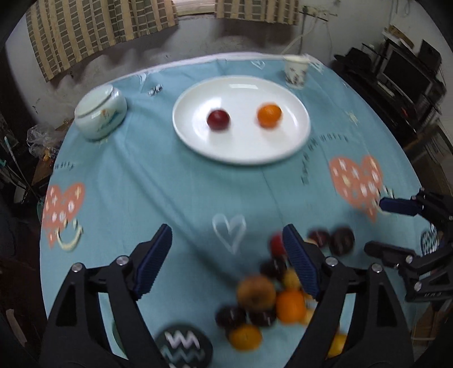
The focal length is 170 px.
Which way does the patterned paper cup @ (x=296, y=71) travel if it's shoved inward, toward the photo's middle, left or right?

left

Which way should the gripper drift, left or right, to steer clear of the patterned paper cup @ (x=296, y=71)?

left

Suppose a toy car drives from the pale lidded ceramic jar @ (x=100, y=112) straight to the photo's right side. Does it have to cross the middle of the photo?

yes

